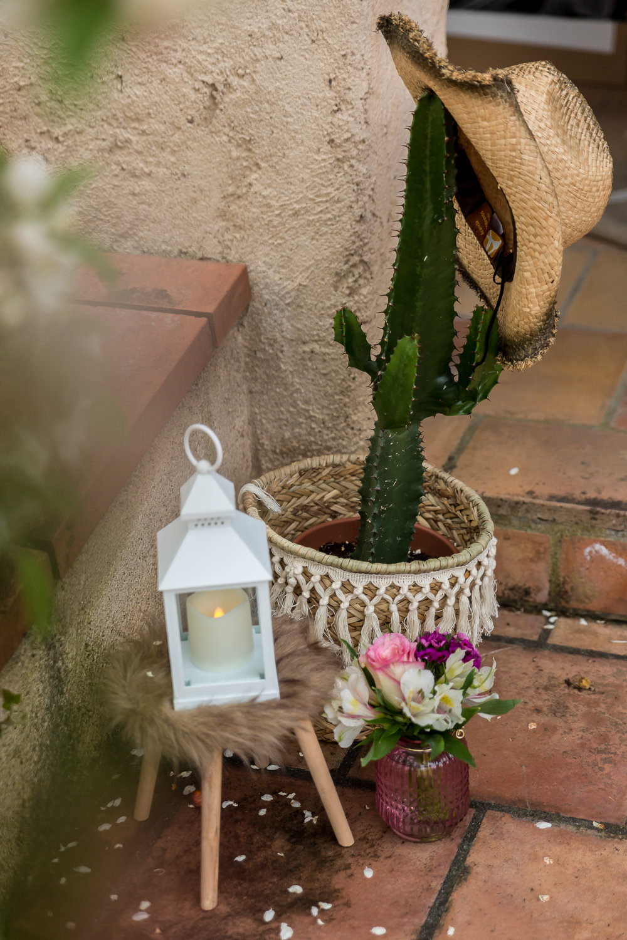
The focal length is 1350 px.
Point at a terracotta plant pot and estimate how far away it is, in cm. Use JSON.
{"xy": [350, 531], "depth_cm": 158.2}
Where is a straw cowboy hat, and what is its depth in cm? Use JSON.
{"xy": [515, 180], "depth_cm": 123.5}
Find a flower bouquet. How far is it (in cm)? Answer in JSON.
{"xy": [416, 724], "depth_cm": 126.4}
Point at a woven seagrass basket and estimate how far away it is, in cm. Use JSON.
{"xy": [363, 582], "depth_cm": 137.5}
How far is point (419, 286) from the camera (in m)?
1.332
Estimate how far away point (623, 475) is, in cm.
167.6
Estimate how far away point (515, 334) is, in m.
1.328
